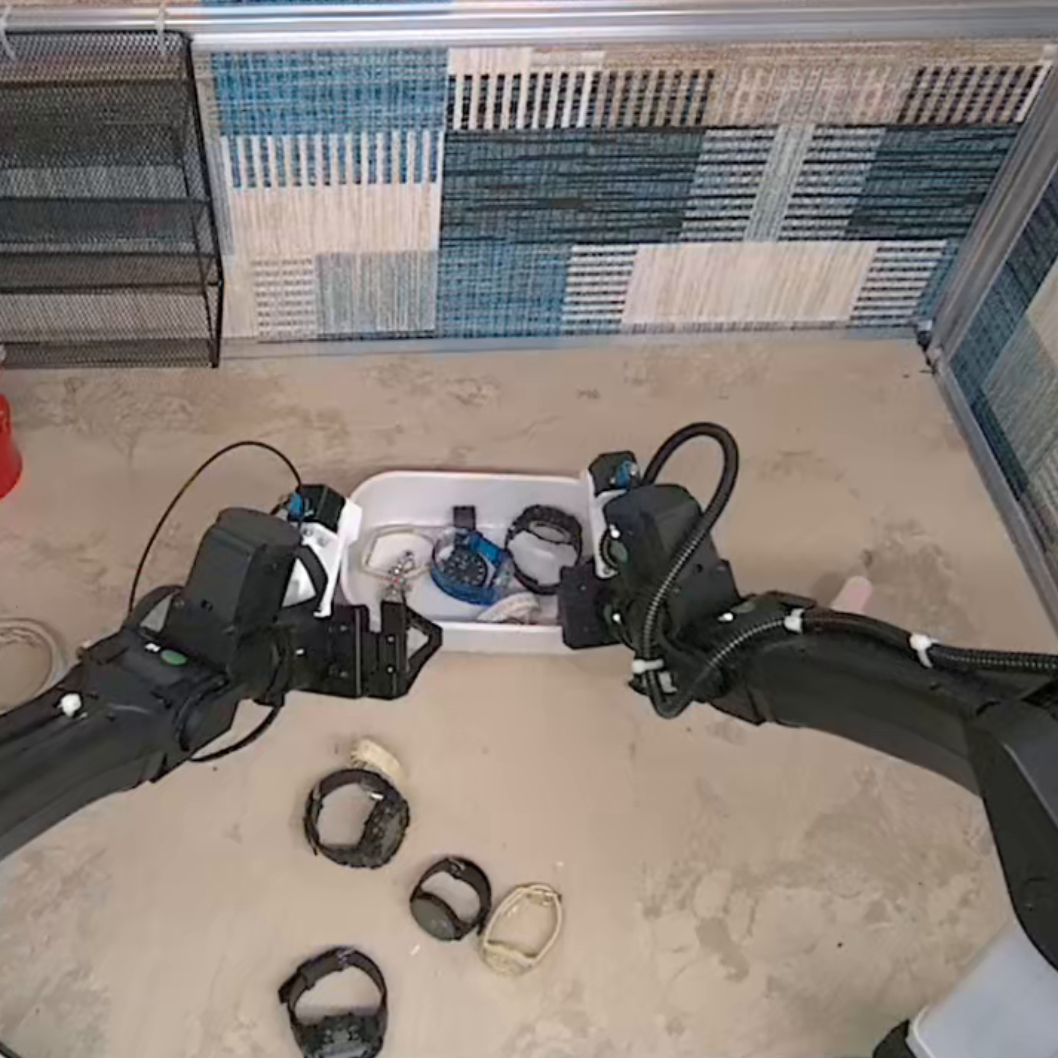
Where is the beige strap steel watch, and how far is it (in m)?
(373, 754), 0.886 m
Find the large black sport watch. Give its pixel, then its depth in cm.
(385, 833), 85.6 cm
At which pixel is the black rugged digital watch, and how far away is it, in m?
(540, 521), 1.024 m
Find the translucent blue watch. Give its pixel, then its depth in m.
(477, 569), 1.037 m
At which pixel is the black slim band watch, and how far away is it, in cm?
(451, 897), 86.6 cm
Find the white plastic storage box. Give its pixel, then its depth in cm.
(439, 548), 102.5 cm
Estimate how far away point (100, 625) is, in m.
1.015
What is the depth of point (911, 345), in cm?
123.1
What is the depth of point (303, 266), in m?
1.194
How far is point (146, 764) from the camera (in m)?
0.619
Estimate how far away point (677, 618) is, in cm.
73.7
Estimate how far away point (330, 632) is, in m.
0.787
